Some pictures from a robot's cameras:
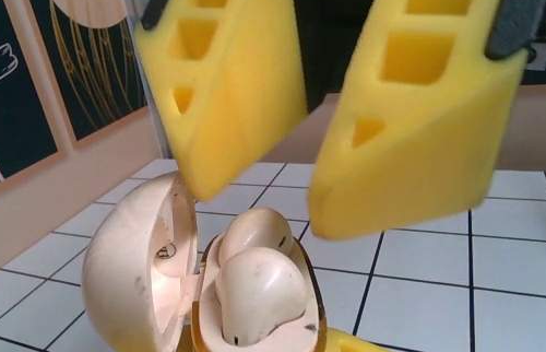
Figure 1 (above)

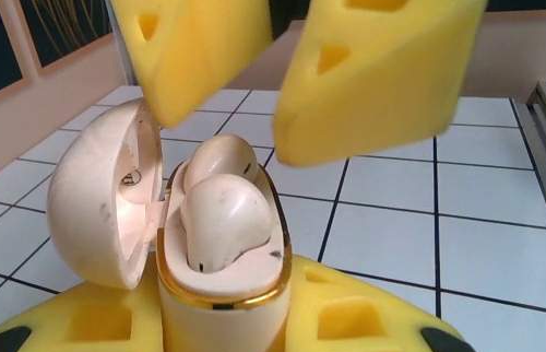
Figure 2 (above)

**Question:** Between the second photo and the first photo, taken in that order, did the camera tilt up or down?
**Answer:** Up

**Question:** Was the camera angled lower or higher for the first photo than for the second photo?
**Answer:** Higher

